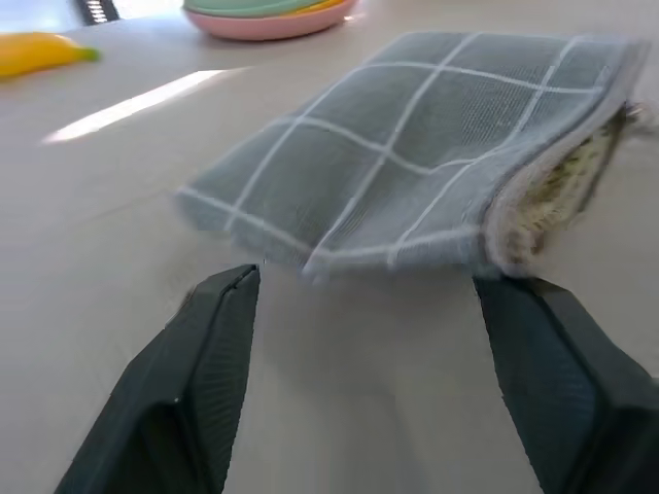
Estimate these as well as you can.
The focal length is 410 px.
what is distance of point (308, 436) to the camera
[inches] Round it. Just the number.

5

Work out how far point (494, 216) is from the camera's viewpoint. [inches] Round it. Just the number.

3

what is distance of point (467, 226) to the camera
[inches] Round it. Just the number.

3

